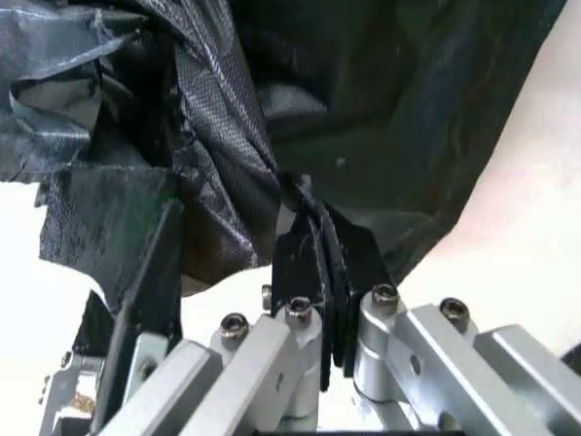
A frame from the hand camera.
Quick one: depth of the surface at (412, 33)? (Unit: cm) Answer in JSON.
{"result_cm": 21.2}
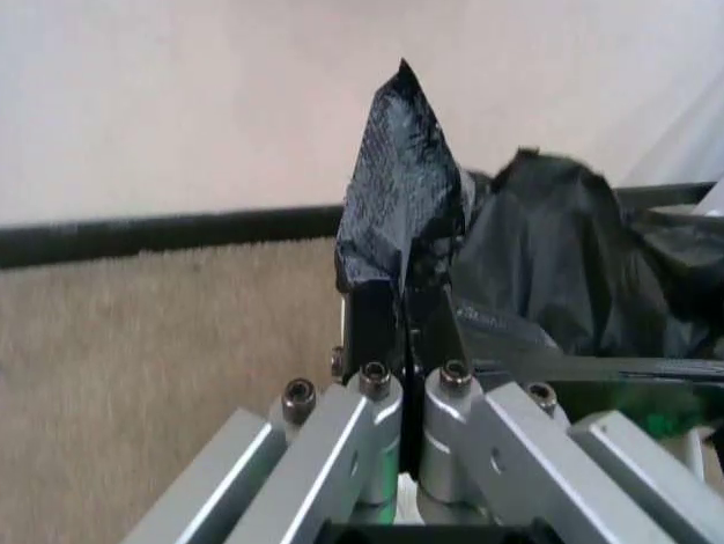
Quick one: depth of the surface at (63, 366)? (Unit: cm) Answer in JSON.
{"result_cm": 44.0}
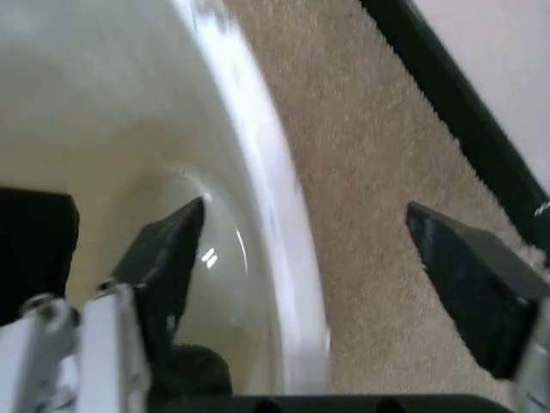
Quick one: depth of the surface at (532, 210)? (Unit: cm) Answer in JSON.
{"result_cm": 27.2}
